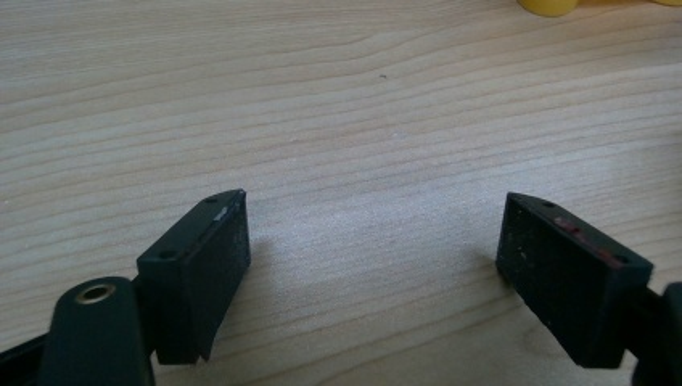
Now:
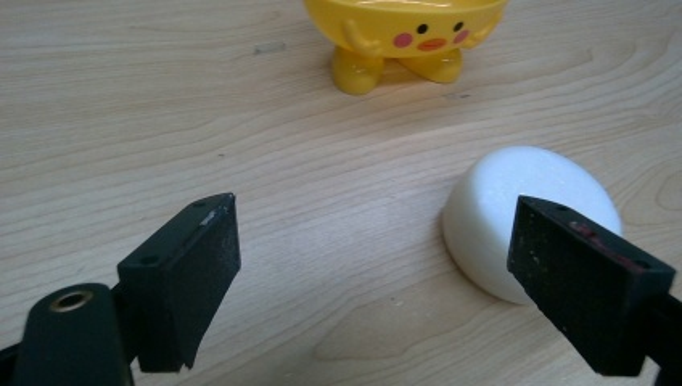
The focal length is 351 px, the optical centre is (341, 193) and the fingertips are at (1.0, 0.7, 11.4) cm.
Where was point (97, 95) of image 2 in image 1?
[241, 3]
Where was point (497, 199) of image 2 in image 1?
out of view
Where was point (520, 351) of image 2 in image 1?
out of view
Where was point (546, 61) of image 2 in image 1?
out of view
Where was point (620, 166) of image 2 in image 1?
out of view
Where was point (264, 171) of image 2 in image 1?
[437, 99]
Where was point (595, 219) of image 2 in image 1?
out of view
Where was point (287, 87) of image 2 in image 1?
[457, 4]
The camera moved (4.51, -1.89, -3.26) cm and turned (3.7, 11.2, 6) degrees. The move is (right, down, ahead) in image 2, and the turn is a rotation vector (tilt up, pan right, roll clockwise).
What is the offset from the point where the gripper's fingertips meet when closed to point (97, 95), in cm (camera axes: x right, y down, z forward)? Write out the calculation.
In image 1: (241, 3)
Lens distortion: small
Without the rotation = (241, 3) rotated by (-3.7, -11.2, -6) degrees = (146, 33)
Parallax in y = 33 - 95 = -62 px
Pixels from centre = 33 - 193 = -160 px
Depth = (focal length · move down - pixels from centre · move ahead) / parallax = (351 · (-1.89) - (-160) · (-3.26)) / (-62) = (-663.39 - 521.6) / (-62) = -1184.99 / (-62) = 19.1 cm
Right of the camera ≈ -13.5 cm
Down from the camera ≈ -5.4 cm
From the fingertips = (right, down, depth) - fingertips = (-13.5, -5.4, 19.1) - (1.0, 0.7, 11.4) = (-14.5, -6.1, 7.7) cm
Would closing now pinch that exact spot? no
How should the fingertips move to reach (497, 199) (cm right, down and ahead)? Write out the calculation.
In image 1: out of view, so can't triangulate
Estimated depth ≈ 13.6 cm
Right of the camera = (x - centre x) · depth / focal length = (497 - 341) · 13.6 / 351 = 6.0 cm
Down from the camera = (y - centre y) · depth / focal length = (199 - 193) · 13.6 / 351 = 0.2 cm
From the fingertips = (right, down, depth) - fingertips = (6.0, 0.2, 13.6) - (1.0, 0.7, 11.4) = (5.0, -0.5, 2.2) cm
Would closing now pinch that exact spot? no
